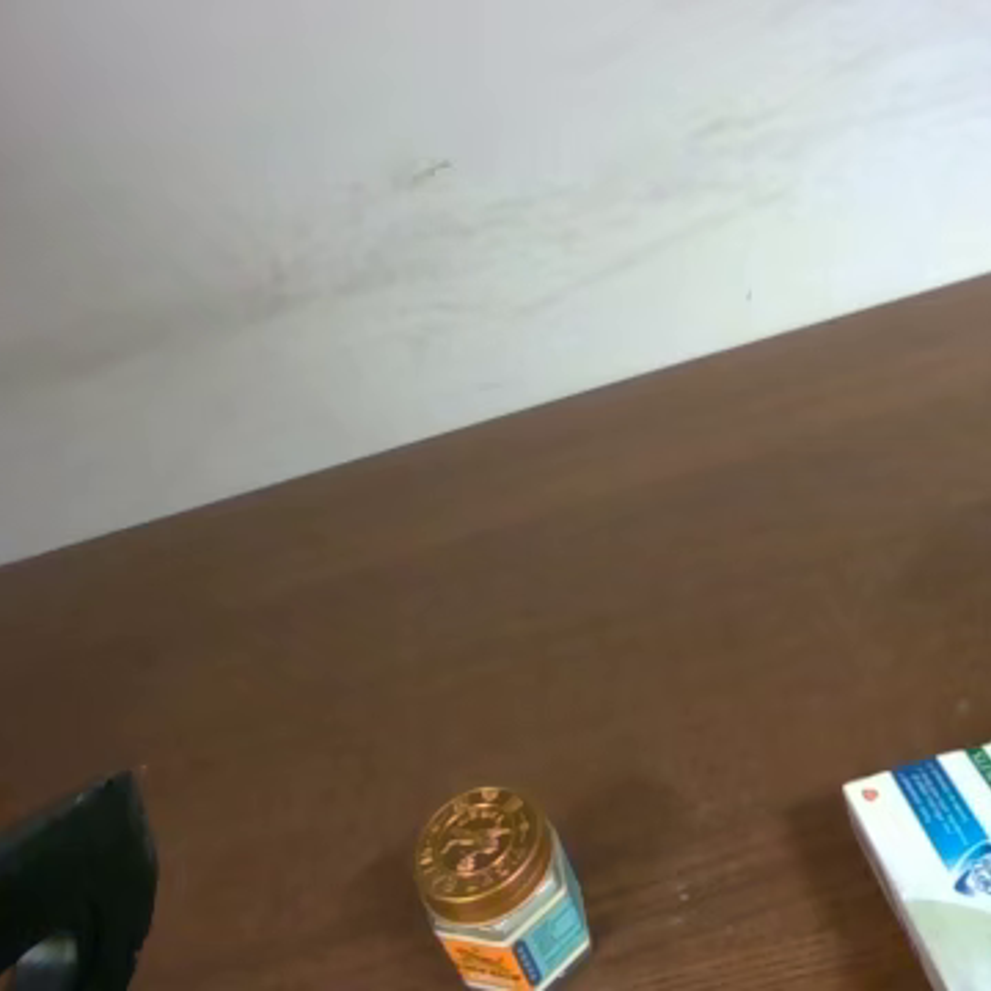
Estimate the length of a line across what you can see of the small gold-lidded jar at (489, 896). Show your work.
Physical span ≈ 3.9 cm
Edge pixels: (434, 920), (568, 864)
Span in the image = √((568 − 434)² + (920 − 864)²) = 145 px
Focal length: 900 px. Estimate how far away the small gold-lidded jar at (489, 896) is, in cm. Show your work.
Distance from the camera = focal length × physical span ÷ span in the image = 900 × 3.9 ÷ 145 = 24.2 cm
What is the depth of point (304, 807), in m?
0.35
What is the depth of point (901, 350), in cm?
55.3
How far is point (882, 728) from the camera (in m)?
0.31
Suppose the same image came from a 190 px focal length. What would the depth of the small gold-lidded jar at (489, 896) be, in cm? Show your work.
Distance from the camera = focal length × physical span ÷ span in the image = 190 × 3.9 ÷ 145 = 5.1 cm
